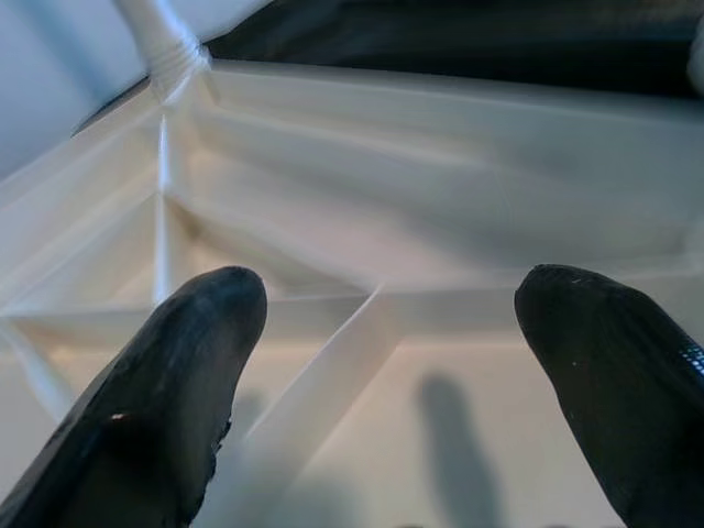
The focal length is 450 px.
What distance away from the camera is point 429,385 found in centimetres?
15.0

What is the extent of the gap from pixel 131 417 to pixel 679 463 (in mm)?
73

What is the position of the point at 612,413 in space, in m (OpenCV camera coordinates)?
(0.041, 0.024, 0.072)

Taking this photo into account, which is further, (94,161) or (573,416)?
(94,161)

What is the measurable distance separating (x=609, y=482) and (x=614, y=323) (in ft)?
0.086

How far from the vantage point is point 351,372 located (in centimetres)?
15.7

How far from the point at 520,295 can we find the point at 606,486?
0.039 meters

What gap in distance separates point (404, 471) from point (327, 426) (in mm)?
30

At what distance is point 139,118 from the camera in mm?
283

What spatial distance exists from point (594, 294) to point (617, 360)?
0.011 metres

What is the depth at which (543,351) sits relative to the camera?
9.4 centimetres

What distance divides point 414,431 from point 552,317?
0.073m

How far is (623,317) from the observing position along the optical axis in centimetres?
6.8

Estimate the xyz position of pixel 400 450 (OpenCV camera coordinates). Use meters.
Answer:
(0.013, 0.058, 0.140)

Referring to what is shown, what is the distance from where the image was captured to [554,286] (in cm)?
8.5

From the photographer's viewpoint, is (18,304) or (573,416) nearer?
(573,416)

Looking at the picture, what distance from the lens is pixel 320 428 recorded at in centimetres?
15.1

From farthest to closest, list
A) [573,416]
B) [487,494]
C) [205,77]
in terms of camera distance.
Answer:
1. [205,77]
2. [487,494]
3. [573,416]

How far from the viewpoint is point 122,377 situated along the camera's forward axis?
6.1 cm

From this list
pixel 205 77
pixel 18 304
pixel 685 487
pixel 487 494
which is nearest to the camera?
pixel 685 487

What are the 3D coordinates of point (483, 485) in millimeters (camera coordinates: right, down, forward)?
(34, 61, 122)

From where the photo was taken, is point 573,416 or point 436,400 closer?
point 573,416

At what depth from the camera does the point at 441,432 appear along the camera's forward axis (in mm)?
138
